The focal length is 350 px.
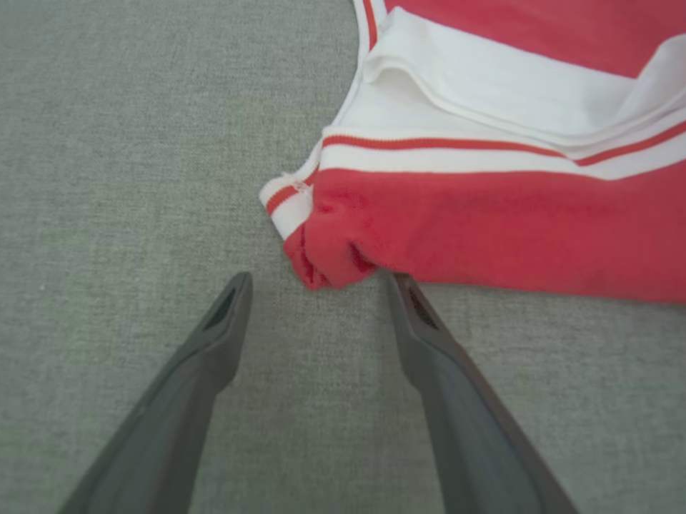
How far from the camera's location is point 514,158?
11.2cm

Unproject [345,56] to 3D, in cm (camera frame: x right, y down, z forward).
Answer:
(0.1, -8.3, 14.1)

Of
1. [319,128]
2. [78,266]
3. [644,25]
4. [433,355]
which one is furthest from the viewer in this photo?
[644,25]

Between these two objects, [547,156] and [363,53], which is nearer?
[547,156]

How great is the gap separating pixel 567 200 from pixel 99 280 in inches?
5.64

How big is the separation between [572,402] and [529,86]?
0.352ft

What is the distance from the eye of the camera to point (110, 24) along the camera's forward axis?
0.474 ft

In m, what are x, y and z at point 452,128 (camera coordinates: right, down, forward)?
(0.037, -0.044, 0.119)

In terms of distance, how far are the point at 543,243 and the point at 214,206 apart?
10.2cm

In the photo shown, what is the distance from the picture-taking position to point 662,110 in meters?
0.121

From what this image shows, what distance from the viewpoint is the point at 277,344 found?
9.6cm

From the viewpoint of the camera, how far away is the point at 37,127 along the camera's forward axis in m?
0.117

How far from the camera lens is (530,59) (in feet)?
0.446

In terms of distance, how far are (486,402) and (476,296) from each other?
0.045 meters

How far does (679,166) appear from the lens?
118mm

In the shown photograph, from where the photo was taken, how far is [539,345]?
102 millimetres
